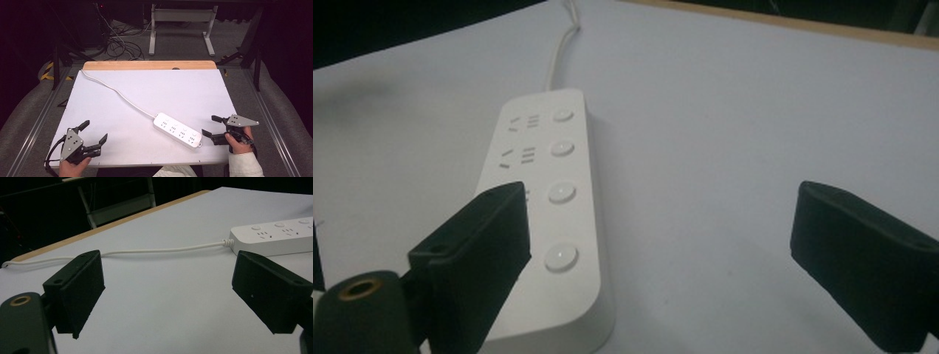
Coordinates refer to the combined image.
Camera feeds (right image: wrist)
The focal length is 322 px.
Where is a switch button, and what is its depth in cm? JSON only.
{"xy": [560, 257], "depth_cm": 14.2}
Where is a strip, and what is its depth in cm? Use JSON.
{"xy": [542, 214], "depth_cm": 16.3}
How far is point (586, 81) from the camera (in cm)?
34.7
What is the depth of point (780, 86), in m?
0.29
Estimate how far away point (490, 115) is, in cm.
31.4
